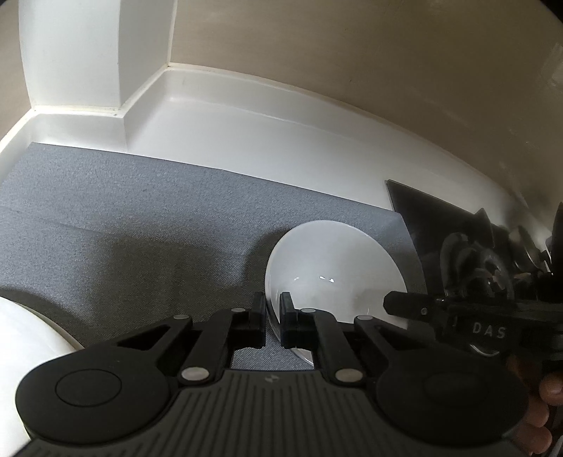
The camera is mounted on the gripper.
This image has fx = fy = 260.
How far from the camera would you say point (97, 264) is? No need to be exact.
184 mm.
Is the grey mat near (141, 225) nearer the camera than the gas burner near (472, 267), or is it the reverse?
The grey mat.
Can you measure the white bowl near (334, 267) to the gas burner near (472, 267)? No need to be exact.
250 mm.
What's the camera's distance to point (465, 292)? No need to be exact.
288 mm.
What's the distance from my viewpoint to the white bowl near (334, 267)? No need to be exact.
208 mm.
Distance of point (242, 108) from the lens? No need to be exact.
367 mm.
What distance is point (244, 144) from the camera at? No need to be exact.
325 mm.
